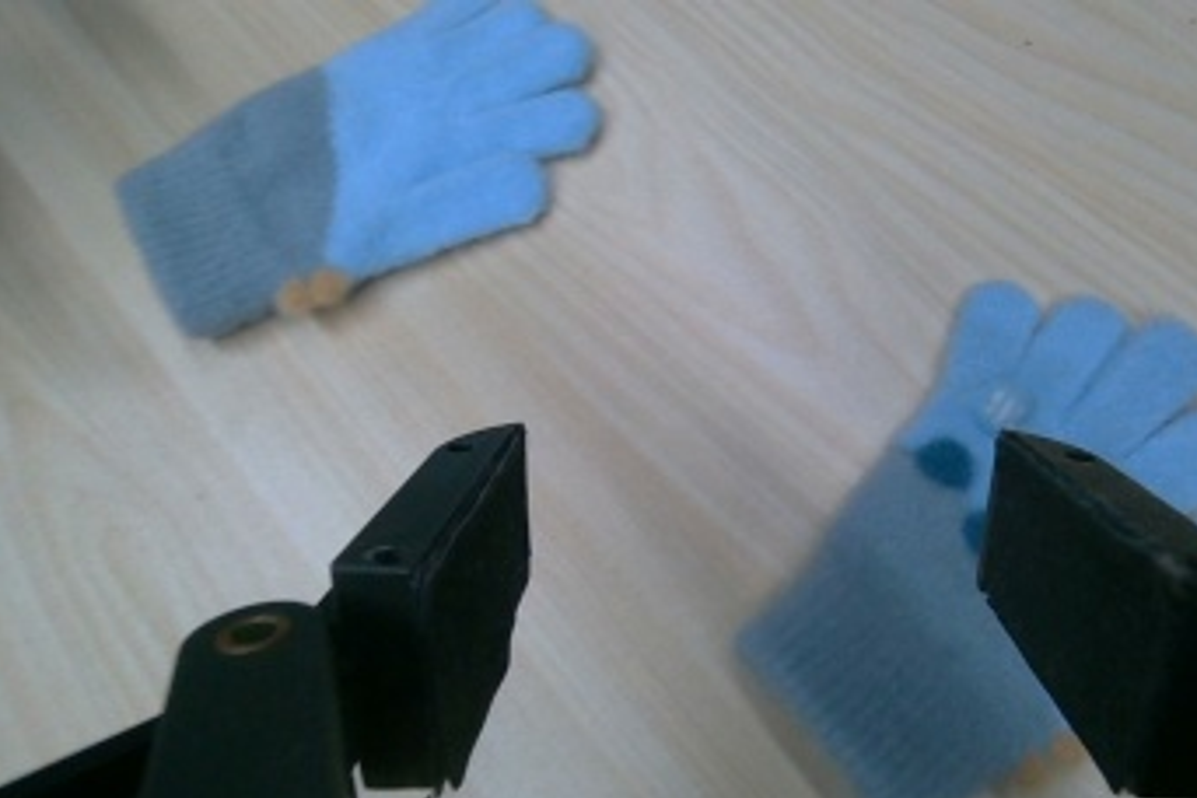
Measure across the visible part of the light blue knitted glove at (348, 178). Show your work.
Physical span ≈ 13.6 cm
Opposite edges: (152, 276), (591, 57)
Apparent span = √((591 − 152)² + (276 − 57)²) = 491 px
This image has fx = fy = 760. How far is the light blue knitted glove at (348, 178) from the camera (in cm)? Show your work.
Depth = focal length × physical span / apparent span = 760 × 13.6 / 491 = 21.1 cm
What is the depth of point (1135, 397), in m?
0.181
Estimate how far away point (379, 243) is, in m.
0.208
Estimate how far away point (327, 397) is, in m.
0.205
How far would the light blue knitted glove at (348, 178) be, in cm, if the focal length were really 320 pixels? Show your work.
Depth = focal length × physical span / apparent span = 320 × 13.6 / 491 = 8.9 cm
